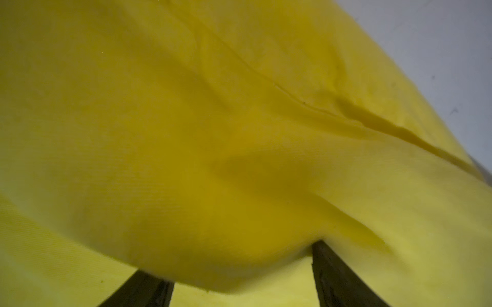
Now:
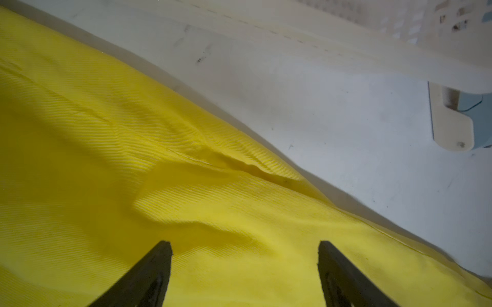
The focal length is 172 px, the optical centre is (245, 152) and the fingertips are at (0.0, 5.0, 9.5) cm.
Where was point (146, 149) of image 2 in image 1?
[241, 81]
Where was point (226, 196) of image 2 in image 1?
[382, 169]
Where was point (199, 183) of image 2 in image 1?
[332, 144]
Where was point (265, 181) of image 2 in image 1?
[435, 155]
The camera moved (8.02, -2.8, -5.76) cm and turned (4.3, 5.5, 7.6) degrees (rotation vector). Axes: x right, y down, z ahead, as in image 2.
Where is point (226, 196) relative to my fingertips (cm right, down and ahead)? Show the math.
In image 1: (382, 169)
Lens distortion: small
Corrected for the turn = (382, 169) rotated by (-4.3, -5.5, -7.6) degrees = (359, 164)
Shift in x = 359 − 226 = 133 px
Pixels from centre = 359 − 245 = 114 px
Depth = (focal length × move right − pixels from centre × move ahead) / shift = (172 × 8.02 − 114 × (-5.76)) / 133 = (1379.44 − (-656.64)) / 133 = 2036.08 / 133 = 15.3 cm
Right of the camera ≈ -1.7 cm
Down from the camera ≈ 3.6 cm
Offset = (right, down, depth) − fingertips = (-1.7, 3.6, 15.3) − (0.0, 5.0, 9.5) = (-1.7, -1.4, 5.8) cm
Between the fingers? no
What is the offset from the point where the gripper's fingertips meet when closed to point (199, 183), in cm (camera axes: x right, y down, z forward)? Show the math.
In image 1: (332, 144)
Lens distortion: small
Corrected for the turn = (332, 144) rotated by (-4.3, -5.5, -7.6) degrees = (311, 147)
Shift in x = 311 − 199 = 112 px
Pixels from centre = 311 − 245 = 66 px
Depth = (focal length × move right − pixels from centre × move ahead) / shift = (172 × 8.02 − 66 × (-5.76)) / 112 = (1379.44 − (-380.16)) / 112 = 1759.6 / 112 = 15.7 cm
Right of the camera ≈ -4.2 cm
Down from the camera ≈ 2.6 cm
Offset = (right, down, depth) − fingertips = (-4.2, 2.6, 15.7) − (0.0, 5.0, 9.5) = (-4.2, -2.4, 6.2) cm
Between the fingers? no
